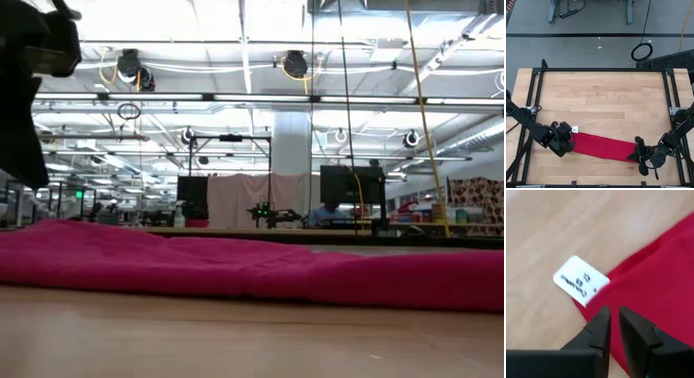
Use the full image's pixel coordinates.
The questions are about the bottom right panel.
Q: The small white tag near 580,287: how wide? Roughly is fine.
A: 0.05 m
Q: At what distance from the camera does the small white tag near 580,287 appear? Roughly is fine.
A: 0.18 m
Q: What is the distance between the camera and the red fabric near 690,279? Roughly is fine.
A: 0.19 m
Q: What's the spatial distance between the small white tag near 580,287 and the red fabric near 690,279? Roughly is fine.
A: 0.13 m
